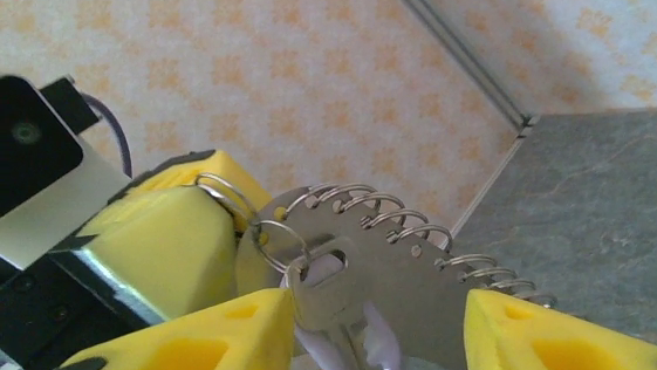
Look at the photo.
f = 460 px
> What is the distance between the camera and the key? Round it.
Roughly 12cm.
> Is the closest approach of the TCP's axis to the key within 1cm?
no
